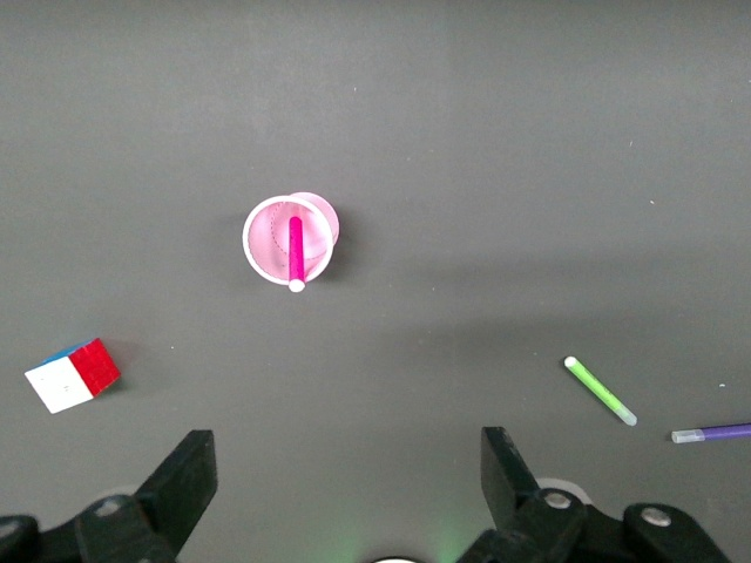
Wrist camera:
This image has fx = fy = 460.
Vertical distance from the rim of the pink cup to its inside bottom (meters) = 0.09
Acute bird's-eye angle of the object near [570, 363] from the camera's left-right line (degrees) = 43
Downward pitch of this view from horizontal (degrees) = 75
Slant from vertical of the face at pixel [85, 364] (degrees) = 2
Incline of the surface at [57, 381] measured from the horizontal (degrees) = 2
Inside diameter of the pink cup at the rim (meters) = 0.08
